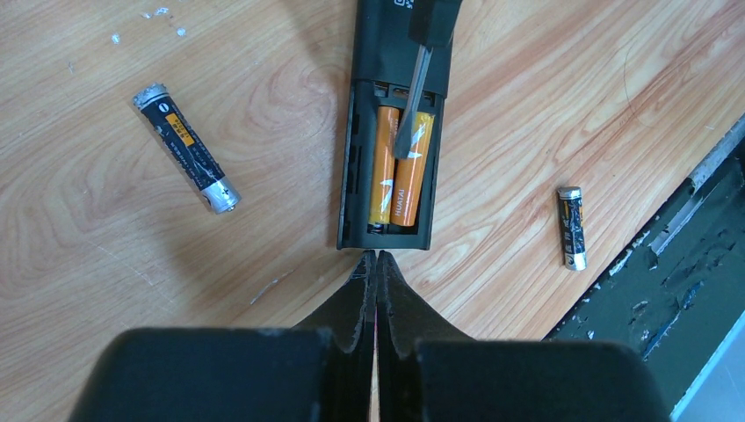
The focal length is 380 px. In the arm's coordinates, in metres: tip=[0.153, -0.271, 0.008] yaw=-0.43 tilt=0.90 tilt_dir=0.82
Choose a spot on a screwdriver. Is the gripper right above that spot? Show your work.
Screwdriver: pixel (428, 24)
Where the gripper would land: (371, 257)
Offset right in the image: about -0.006 m (as if seen from straight overhead; perspective puts the point's pixel right of the landing spot)
Offset up in the image: about 0.070 m
Image right, in the arm's axes = (cos(yaw), sin(yaw)) = (cos(-0.43), sin(-0.43)) = (0.909, -0.417)
Image up, in the arm's axes = (-sin(yaw), cos(yaw)) = (0.417, 0.909)
Move = offset right * image right + offset up * image up = -0.006 * (0.909, -0.417) + 0.070 * (0.417, 0.909) = (0.024, 0.066) m
New position = tip + move = (0.153, -0.271) + (0.024, 0.066) = (0.177, -0.205) m
Distance to move = sqrt(0.024^2 + 0.066^2) = 0.070 m
Lined up (within 0.02 m)? 0.070 >= 0.02, so no
